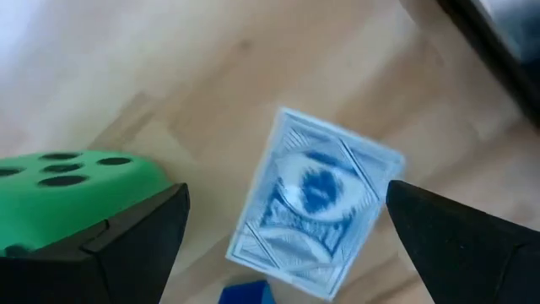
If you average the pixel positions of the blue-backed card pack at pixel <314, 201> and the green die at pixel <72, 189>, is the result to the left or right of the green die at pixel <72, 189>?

right

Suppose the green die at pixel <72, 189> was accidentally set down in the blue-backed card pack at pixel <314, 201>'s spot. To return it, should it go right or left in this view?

left

